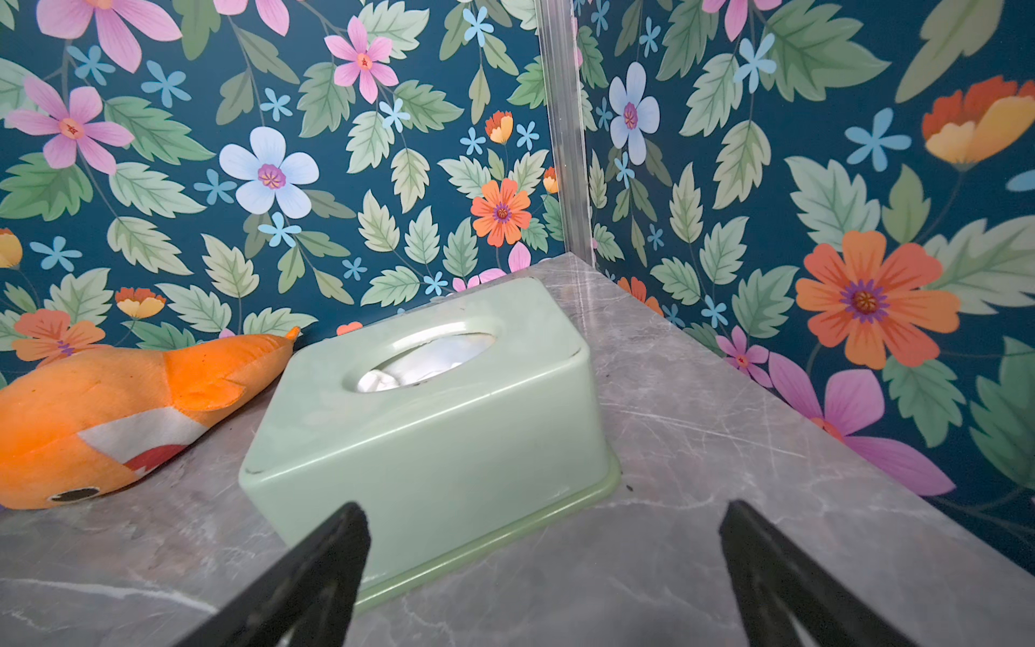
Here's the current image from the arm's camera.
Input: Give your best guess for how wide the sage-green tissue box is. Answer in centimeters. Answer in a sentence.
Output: The width across the sage-green tissue box works out to 16.6 centimeters.
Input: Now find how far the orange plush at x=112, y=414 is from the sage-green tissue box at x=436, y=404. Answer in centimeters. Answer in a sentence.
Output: The distance of the sage-green tissue box from the orange plush is about 27.4 centimeters.
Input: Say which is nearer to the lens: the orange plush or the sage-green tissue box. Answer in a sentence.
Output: Weighing the orange plush against the sage-green tissue box for camera distance, the nearer is the sage-green tissue box.
